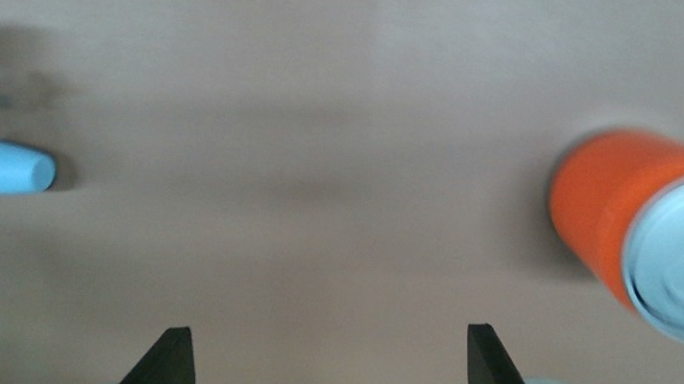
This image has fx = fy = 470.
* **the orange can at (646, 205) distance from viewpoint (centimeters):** 43
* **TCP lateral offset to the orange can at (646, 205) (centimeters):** right by 28
